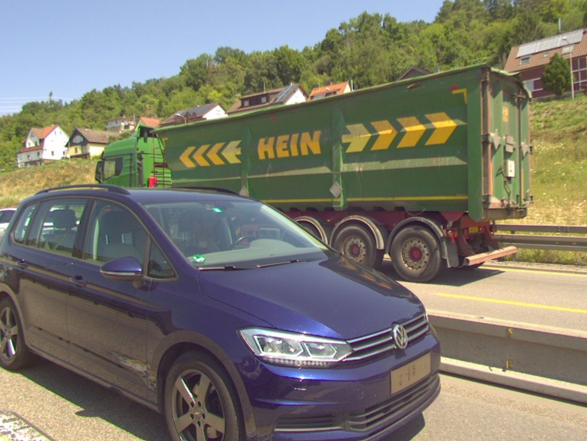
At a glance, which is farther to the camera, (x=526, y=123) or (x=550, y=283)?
(x=550, y=283)

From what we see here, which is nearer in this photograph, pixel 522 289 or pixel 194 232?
pixel 194 232

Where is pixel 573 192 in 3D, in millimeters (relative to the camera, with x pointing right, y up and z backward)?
(5263, 516, -9493)

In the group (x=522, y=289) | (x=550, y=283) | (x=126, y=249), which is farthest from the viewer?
(x=550, y=283)

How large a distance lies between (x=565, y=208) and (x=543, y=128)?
1.85 metres

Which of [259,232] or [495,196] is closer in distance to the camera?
[259,232]

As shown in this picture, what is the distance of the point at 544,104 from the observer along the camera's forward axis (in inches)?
321

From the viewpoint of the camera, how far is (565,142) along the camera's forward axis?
29.9 feet

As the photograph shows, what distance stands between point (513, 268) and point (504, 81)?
395cm

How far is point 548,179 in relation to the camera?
8.41m

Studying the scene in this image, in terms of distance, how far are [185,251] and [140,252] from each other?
94 centimetres

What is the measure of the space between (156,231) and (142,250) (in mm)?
1082

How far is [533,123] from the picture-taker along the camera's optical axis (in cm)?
790

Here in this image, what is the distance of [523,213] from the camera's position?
9157 millimetres

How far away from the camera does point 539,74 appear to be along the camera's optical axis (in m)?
8.02

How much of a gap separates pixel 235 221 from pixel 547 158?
6022 mm

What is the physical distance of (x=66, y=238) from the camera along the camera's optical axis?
15.1ft

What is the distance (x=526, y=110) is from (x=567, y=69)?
1800 mm

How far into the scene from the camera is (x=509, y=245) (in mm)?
8727

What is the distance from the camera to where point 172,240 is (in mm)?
5120

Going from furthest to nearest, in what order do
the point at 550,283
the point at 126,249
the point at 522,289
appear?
the point at 550,283 → the point at 522,289 → the point at 126,249

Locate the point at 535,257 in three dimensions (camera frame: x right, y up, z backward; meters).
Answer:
(4.75, -0.70, -9.97)

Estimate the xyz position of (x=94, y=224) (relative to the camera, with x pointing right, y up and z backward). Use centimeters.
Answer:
(-148, -2, -375)
